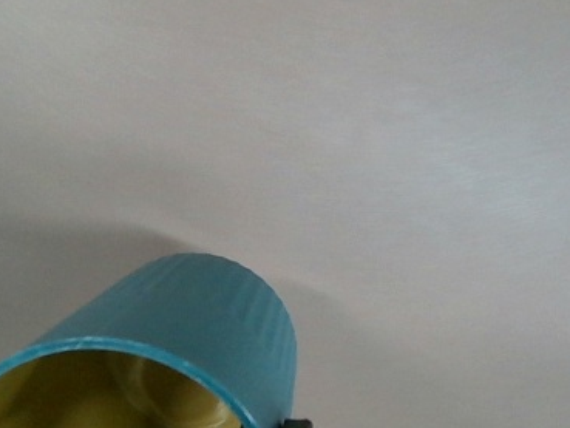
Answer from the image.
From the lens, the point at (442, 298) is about 29 centimetres away.
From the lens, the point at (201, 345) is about 14 centimetres away.
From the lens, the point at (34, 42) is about 26 centimetres away.
